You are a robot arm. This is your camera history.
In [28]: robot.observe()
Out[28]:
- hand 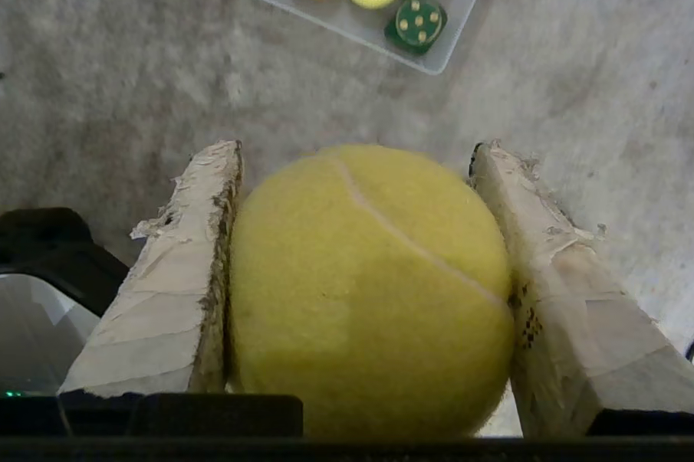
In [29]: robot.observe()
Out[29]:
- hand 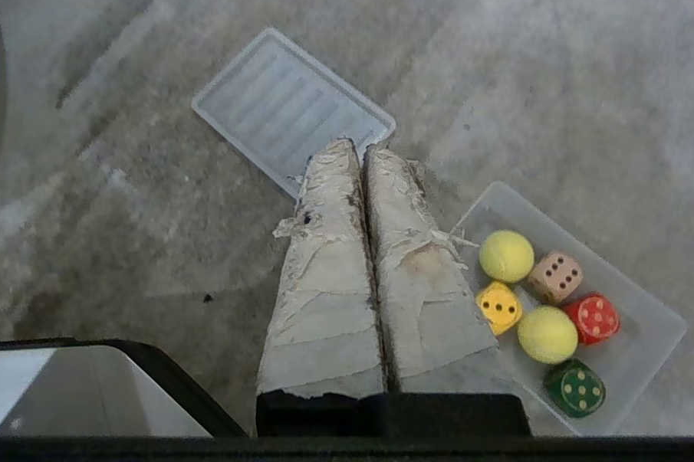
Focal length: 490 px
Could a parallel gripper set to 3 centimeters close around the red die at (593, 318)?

No

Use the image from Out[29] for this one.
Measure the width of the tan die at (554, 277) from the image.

Around 5.0 centimeters

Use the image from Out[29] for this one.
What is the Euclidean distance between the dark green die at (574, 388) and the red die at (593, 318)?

Around 8.3 centimeters

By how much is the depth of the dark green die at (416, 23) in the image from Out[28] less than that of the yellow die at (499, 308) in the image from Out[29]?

10.2 centimeters

